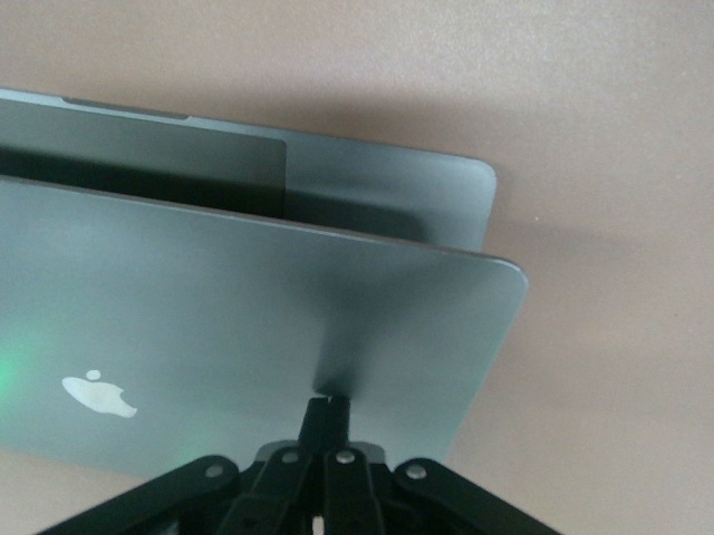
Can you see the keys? nope
What is the distance between the camera and the spot at [633, 408]? Roughly is fine. Tell me briefly. 212 mm, roughly.
What distance separates the spot at [503, 210] from the camera? Roughly is fine. Answer in a sentence. The camera is 181 mm from the spot at [503, 210].
how far is it the lid at pixel [244, 300] to the spot at [643, 489]
Roughly is fine. Tell me briefly. approx 239 mm
